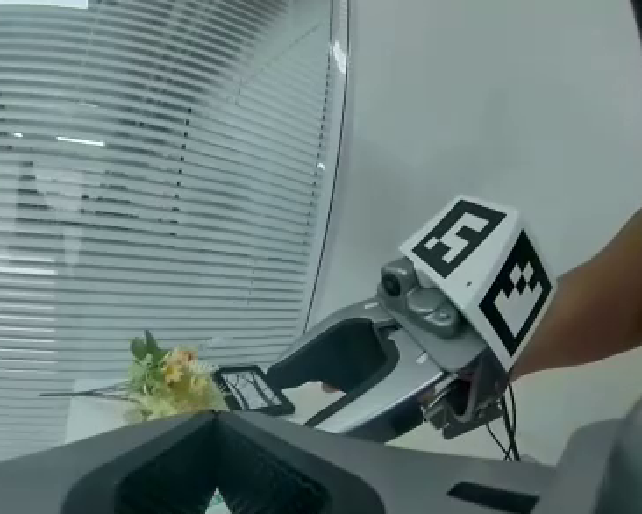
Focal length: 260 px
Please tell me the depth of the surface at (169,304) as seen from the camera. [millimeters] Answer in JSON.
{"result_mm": 439}
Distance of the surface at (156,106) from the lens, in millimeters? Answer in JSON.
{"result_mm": 372}
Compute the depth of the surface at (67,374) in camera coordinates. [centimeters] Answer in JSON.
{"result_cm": 30.7}
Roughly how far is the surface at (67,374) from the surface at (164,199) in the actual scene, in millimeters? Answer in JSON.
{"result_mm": 391}
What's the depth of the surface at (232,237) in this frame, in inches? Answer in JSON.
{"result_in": 20.2}
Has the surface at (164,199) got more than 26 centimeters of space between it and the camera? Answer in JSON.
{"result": true}
